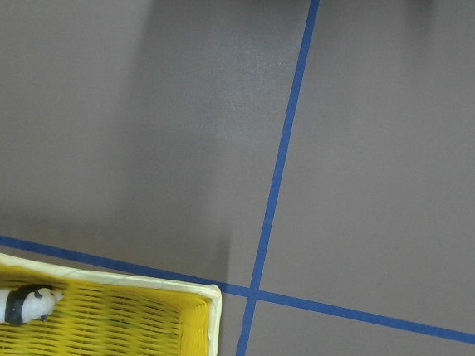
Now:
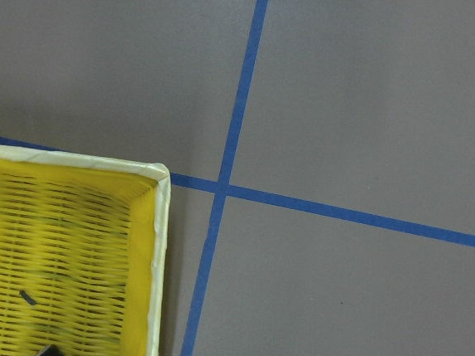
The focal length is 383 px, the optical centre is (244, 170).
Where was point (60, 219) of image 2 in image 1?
[121, 321]
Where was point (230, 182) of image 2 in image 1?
[260, 288]
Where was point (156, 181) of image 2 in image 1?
[210, 298]
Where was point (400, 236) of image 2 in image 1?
[400, 333]
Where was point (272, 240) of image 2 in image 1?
[295, 337]
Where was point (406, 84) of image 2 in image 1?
[399, 206]
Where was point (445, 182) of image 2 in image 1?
[434, 286]
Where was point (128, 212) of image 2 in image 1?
[178, 316]
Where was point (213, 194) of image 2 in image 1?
[245, 298]
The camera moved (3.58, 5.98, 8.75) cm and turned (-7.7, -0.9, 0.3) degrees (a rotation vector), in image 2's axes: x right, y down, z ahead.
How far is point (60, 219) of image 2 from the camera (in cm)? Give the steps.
Match in image 1: (121, 321)
Lens distortion: small
Corrected for the turn = (121, 321) rotated by (7.7, 0.9, -0.3) degrees = (133, 264)
Disparity in x = 133 - 60 = 73 px
Pixels from centre = 133 - 244 = -111 px
Depth = (focal length * move right - pixels from centre * move ahead) / disparity = (383 * 3.58 - (-111) * 8.75) / 73 = (1371.14 - (-971.25)) / 73 = 2342.39 / 73 = 32.1 cm
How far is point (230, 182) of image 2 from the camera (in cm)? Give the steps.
Match in image 1: (260, 288)
Lens distortion: small
Corrected for the turn = (260, 288) rotated by (7.7, 0.9, -0.3) degrees = (266, 234)
Disparity in y = 234 - 182 = 52 px
Pixels from centre = 234 - 170 = 64 px
Depth = (focal length * move down - pixels from centre * move ahead) / disparity = (383 * 5.98 - 64 * 8.75) / 52 = (2290.34 - 560) / 52 = 1730.34 / 52 = 33.3 cm
